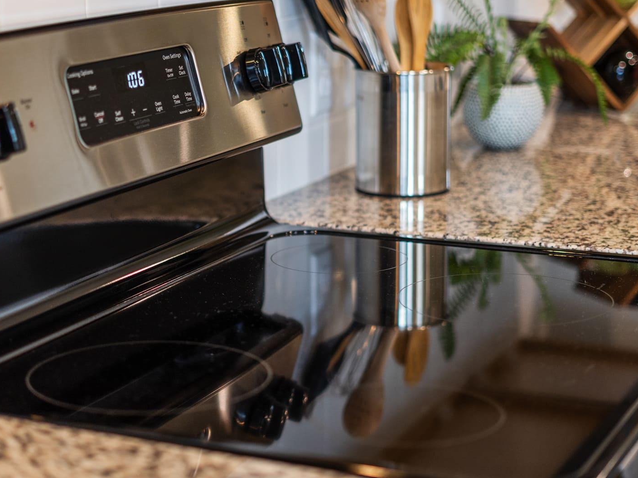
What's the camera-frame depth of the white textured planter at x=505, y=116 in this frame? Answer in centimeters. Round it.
about 278 centimeters
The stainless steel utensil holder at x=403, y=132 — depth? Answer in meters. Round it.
about 2.48 meters
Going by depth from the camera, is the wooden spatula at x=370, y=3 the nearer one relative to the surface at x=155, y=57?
no
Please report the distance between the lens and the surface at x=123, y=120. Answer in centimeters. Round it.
about 206 centimeters
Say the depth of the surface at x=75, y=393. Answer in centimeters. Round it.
about 186 centimeters
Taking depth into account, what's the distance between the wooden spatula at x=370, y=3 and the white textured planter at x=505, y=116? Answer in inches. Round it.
about 17 inches
